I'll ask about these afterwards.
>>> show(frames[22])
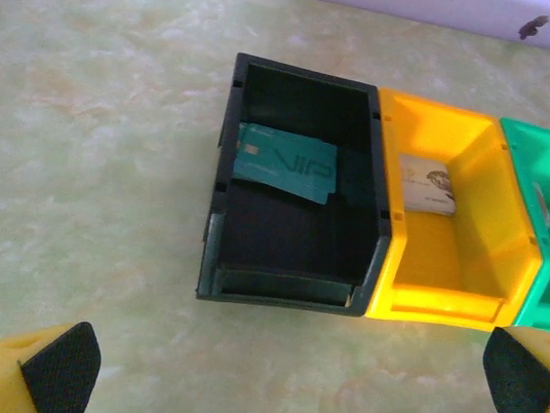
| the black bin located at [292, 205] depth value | 0.35 m |
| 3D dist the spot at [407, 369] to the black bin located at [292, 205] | 0.16 m |
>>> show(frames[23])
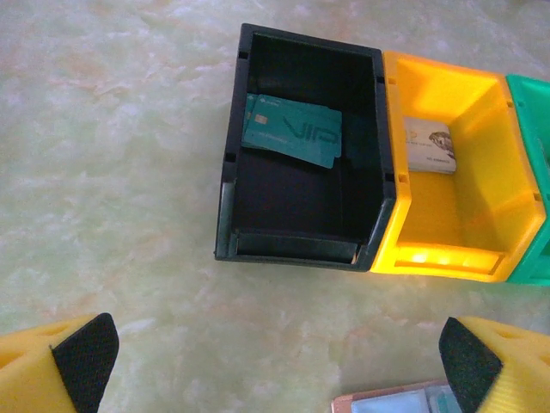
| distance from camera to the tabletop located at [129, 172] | 0.29 m |
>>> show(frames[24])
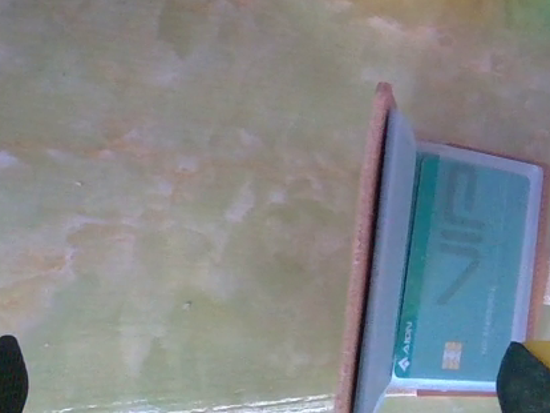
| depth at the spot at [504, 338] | 0.22 m |
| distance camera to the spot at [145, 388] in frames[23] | 0.23 m |
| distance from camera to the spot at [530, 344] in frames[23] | 0.07 m |
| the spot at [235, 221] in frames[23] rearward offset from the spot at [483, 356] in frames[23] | 0.21 m |
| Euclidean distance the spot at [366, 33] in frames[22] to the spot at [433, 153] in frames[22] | 0.20 m |
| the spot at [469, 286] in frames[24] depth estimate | 0.21 m |
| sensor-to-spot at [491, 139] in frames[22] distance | 0.35 m |
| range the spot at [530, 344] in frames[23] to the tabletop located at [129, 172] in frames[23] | 0.29 m |
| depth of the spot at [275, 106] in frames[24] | 0.19 m |
